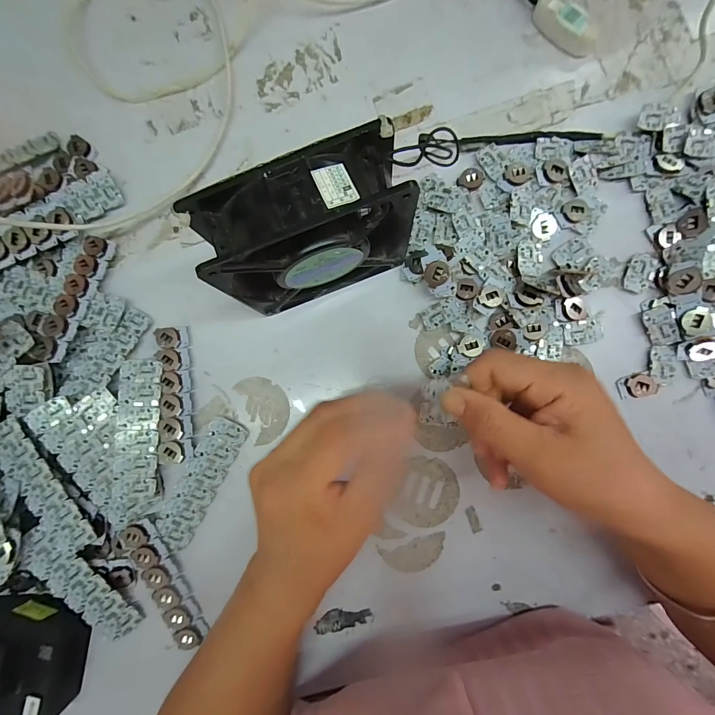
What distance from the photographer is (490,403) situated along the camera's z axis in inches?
7.76

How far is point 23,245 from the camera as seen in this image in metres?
0.284

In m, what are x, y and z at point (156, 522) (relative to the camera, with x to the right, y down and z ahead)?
(-0.157, 0.129, 0.275)

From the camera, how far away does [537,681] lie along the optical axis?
0.646 ft

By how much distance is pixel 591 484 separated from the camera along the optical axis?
7.14 inches

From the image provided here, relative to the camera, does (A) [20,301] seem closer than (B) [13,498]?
No

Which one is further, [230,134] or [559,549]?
[230,134]

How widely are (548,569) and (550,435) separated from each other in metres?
0.154

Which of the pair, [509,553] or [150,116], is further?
[150,116]

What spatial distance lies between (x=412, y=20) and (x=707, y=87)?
0.775 ft

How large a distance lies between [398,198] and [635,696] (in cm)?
27.8

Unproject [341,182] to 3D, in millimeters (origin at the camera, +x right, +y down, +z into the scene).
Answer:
(-8, -88, 177)

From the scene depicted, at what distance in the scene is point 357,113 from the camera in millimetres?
296

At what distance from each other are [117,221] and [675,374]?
46.6cm

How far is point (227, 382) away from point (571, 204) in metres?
0.306

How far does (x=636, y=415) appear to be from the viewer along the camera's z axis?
0.270 metres

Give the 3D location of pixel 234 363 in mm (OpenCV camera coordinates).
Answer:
(-102, 5, 291)

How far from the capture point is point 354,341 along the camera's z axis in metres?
0.285

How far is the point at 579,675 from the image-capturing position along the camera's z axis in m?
0.194

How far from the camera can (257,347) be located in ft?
0.949

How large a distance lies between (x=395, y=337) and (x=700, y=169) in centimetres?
26.8
